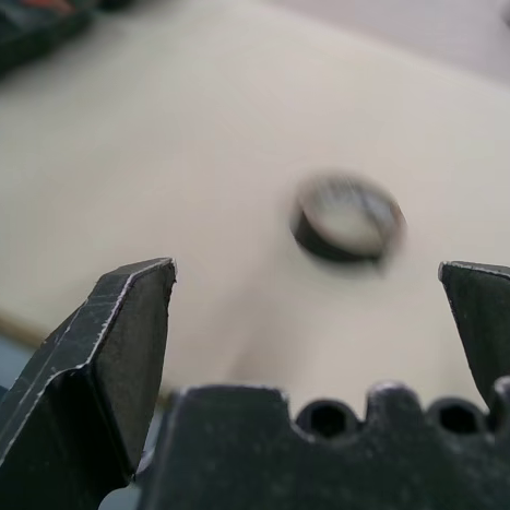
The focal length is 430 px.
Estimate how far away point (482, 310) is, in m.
0.087
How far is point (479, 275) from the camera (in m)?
0.087
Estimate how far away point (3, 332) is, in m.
0.156
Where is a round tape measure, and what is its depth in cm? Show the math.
Location: (348, 218)
Endpoints: (297, 212), (403, 227)
Size in the image = √((403 - 297)² + (227 - 212)²) = 107 px
Real size ≈ 5.1 cm
Depth = focal length × real size / size in the image = 430 × 5.1 / 107 = 20.5 cm
